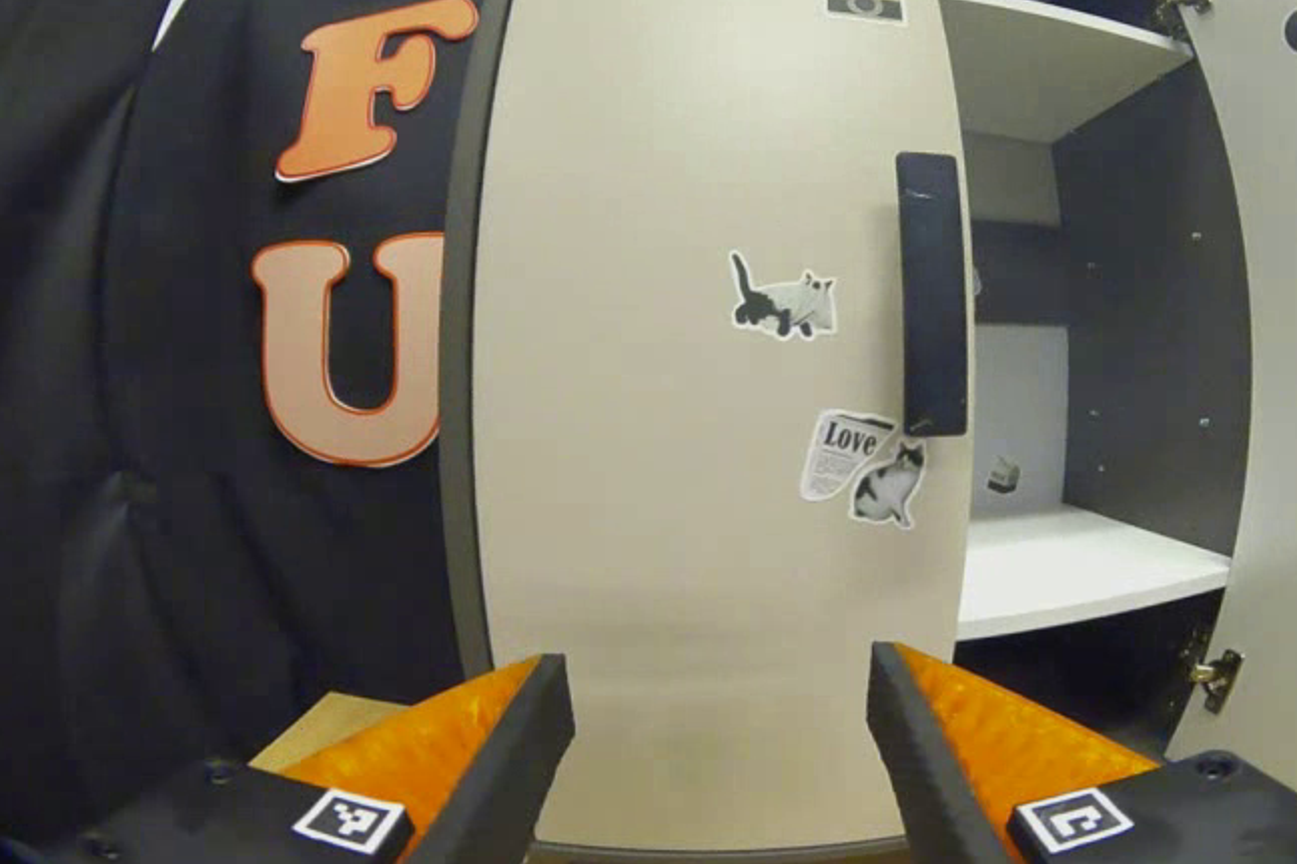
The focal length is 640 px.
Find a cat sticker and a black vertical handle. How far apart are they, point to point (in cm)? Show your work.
Cat sticker: pixel (784, 311), depth ≈ 30.8 cm
Black vertical handle: pixel (927, 171), depth ≈ 27.2 cm
Gap across the image ≈ 9.6 cm
Depth gap = 30.8 - 27.2 = 3.6 cm
Straight-line distance = √(gap across the image² + depth gap²) = √(9.6² + 3.6²) = 10.3 cm
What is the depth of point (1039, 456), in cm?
60.6
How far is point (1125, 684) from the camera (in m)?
0.41
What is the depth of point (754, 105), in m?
0.31
